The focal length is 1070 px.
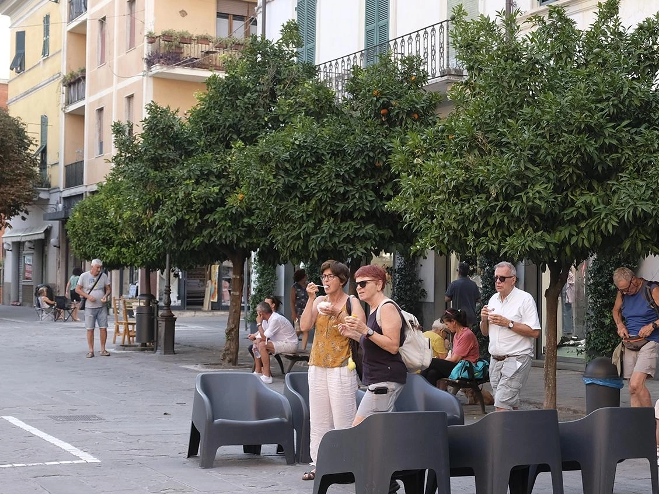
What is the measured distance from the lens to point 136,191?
1824 cm

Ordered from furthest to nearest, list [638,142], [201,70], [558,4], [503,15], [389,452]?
[201,70] → [558,4] → [503,15] → [638,142] → [389,452]

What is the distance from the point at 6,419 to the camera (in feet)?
37.6

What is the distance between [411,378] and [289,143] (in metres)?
6.97

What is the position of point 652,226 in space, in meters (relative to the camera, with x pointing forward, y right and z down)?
(9.79, 2.99, -0.19)

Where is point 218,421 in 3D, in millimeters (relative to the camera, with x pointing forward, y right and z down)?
(8678, -904, 1415)

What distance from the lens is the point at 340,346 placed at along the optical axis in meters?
7.98

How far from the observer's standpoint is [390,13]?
21.6 m

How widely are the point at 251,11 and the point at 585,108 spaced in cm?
2990

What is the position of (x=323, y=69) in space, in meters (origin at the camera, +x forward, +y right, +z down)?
(23.28, -0.13, -3.88)

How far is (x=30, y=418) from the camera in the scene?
1157cm

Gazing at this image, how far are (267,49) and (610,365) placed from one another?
380 inches

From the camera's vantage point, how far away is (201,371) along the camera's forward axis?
1760 cm

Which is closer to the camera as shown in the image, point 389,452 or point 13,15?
point 389,452

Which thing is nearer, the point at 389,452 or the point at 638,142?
the point at 389,452

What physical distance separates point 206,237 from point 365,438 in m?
10.8

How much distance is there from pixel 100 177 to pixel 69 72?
250 inches

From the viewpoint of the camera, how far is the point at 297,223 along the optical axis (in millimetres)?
14964

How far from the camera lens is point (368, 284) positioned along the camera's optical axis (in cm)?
759

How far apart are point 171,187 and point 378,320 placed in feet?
34.9

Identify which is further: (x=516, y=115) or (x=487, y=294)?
(x=487, y=294)

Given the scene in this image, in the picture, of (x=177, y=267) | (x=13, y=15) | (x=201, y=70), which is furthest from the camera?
(x=13, y=15)

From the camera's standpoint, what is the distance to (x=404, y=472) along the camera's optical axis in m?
6.79
